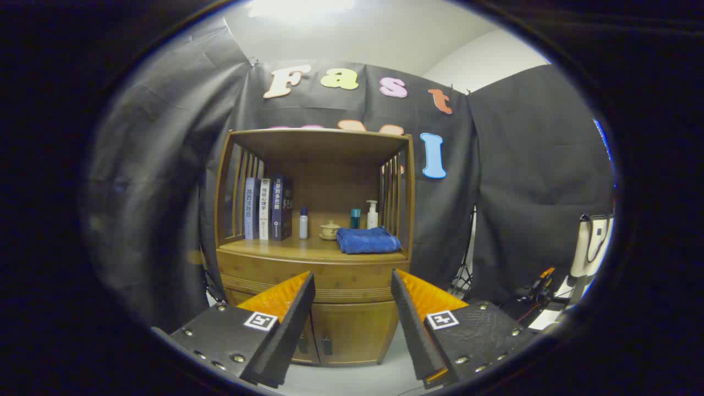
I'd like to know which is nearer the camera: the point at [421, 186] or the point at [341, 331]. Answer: The point at [341, 331].
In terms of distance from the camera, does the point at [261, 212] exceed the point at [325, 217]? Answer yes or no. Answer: No.
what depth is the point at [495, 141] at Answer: 89.2 centimetres.
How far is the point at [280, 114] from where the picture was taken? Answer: 80.0 centimetres.
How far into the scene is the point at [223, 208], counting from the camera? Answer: 42.0 centimetres.
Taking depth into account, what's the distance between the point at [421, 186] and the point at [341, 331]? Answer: 85.6 centimetres.
